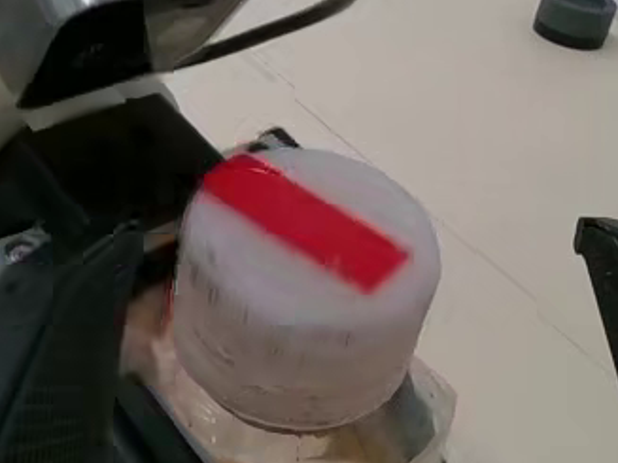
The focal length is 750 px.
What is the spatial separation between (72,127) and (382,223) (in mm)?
78

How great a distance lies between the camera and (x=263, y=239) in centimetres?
10.2

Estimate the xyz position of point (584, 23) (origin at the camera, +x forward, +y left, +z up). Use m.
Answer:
(0.590, -0.220, 0.166)

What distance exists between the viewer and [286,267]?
9.9cm

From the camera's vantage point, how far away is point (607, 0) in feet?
1.994

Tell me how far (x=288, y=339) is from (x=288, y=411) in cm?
1.5

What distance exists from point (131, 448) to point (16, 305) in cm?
5.4

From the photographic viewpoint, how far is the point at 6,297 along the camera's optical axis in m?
0.075

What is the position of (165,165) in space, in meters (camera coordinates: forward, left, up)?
(0.152, 0.030, 0.014)

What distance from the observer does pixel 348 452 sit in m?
0.117

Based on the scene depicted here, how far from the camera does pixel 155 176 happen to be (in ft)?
0.491

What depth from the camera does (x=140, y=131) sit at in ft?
0.511

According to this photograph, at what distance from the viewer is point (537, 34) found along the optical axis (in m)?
0.617

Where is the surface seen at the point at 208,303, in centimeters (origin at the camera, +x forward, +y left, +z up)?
(10.3, 1.4, -1.0)

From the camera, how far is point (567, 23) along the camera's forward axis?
1.949 ft
